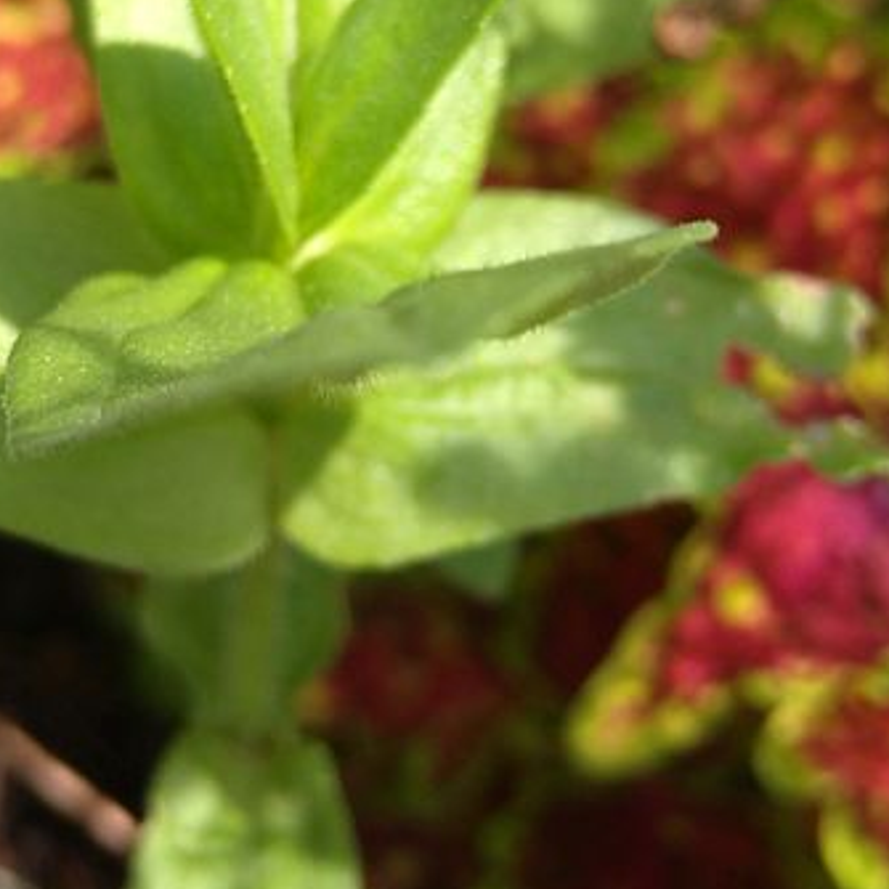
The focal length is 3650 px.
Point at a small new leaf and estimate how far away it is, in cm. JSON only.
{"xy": [274, 341], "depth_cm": 19.5}
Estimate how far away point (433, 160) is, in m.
0.22
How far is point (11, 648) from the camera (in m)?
0.35
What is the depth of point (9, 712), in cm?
34.4
